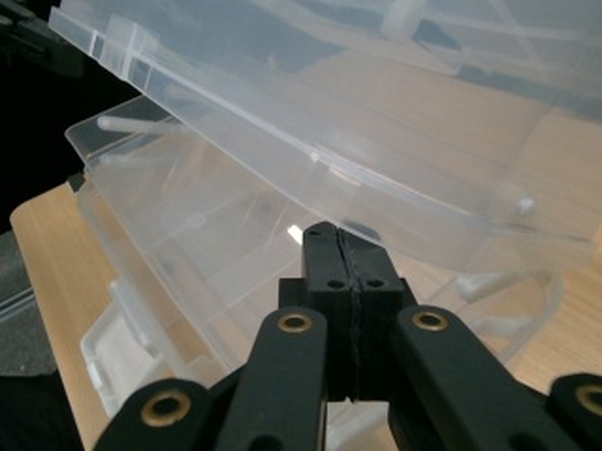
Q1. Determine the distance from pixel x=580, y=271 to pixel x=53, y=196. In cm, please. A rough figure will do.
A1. 59 centimetres

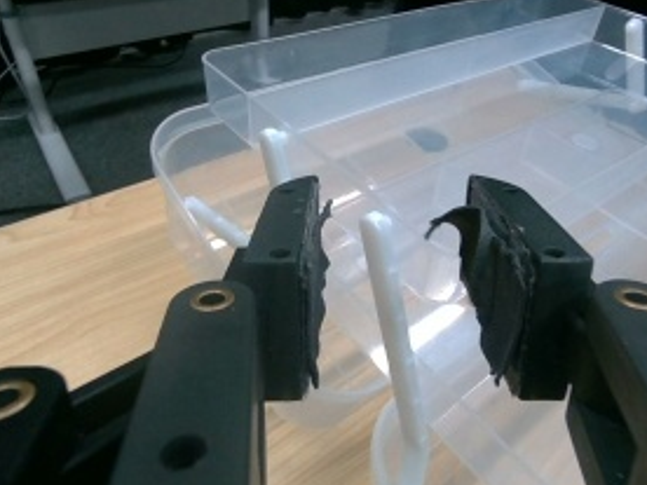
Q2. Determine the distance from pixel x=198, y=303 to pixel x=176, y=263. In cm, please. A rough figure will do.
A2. 34 centimetres

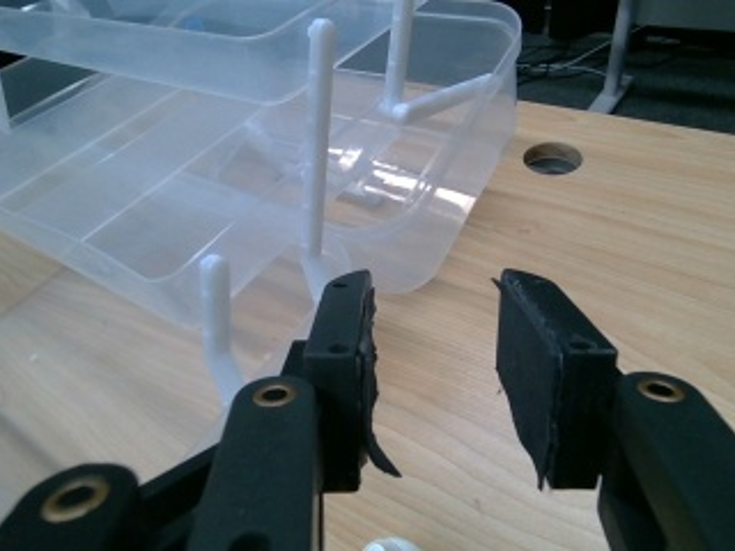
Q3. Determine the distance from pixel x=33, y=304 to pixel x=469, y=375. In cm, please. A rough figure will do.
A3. 35 centimetres

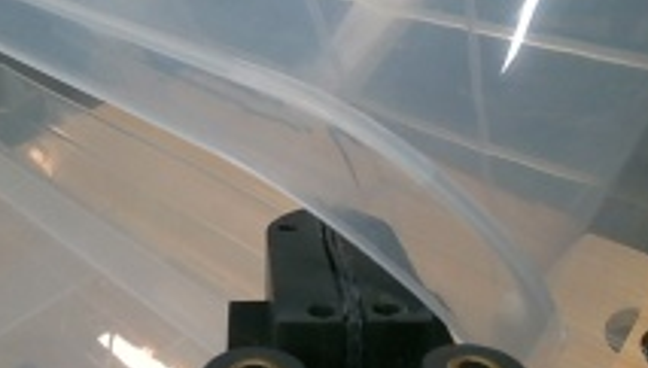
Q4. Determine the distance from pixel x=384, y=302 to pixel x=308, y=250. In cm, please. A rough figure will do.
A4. 2 centimetres

